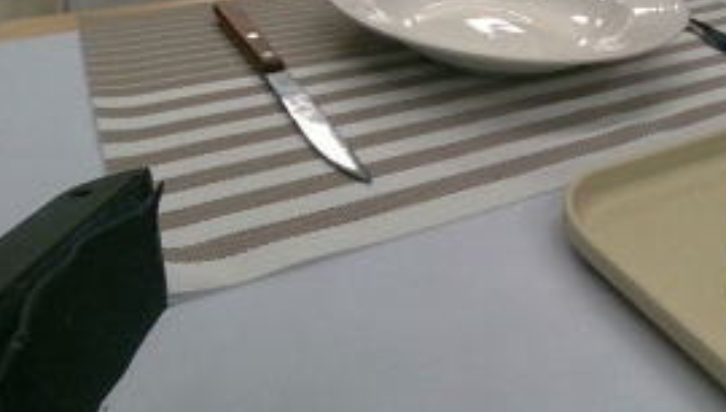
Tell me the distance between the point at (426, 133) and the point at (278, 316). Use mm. 125 mm
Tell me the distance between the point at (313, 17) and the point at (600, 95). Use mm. 196 mm
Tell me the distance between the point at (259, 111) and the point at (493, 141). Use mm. 114 mm
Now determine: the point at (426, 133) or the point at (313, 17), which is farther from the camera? The point at (313, 17)
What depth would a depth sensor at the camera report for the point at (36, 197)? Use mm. 234 mm
